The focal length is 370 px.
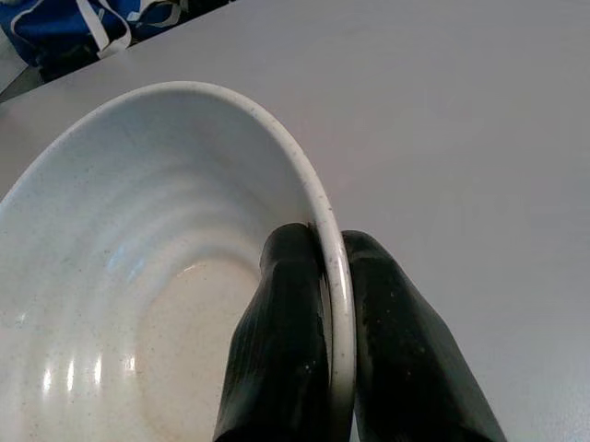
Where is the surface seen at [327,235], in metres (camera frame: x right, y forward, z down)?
(0.006, 0.074, 0.004)

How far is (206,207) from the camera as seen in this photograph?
0.148 meters

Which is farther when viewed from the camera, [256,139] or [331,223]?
[256,139]

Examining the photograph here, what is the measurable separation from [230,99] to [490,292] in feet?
0.401

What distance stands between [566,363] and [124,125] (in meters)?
0.174

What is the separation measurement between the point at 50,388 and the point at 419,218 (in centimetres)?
17.4

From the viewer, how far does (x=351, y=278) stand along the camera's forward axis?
7.2 cm

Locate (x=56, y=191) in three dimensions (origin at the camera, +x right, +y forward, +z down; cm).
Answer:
(-9.4, 14.5, -0.9)

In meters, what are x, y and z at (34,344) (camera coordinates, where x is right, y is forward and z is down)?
(-0.105, 0.149, 0.052)

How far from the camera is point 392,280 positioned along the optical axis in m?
0.068

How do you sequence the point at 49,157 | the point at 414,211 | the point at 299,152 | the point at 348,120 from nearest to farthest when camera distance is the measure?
the point at 299,152, the point at 49,157, the point at 414,211, the point at 348,120

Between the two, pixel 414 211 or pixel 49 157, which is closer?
pixel 49 157

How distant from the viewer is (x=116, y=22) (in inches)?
25.45

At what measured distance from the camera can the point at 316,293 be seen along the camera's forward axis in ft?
0.221

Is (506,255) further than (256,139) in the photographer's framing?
Yes

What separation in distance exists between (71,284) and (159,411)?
0.064 meters

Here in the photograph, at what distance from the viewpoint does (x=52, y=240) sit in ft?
0.493

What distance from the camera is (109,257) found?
6.20 inches

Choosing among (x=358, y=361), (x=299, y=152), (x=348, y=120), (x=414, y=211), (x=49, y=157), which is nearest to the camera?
(x=358, y=361)

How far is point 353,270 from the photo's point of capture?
73mm

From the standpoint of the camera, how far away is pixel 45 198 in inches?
5.70

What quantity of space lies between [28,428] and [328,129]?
210 mm
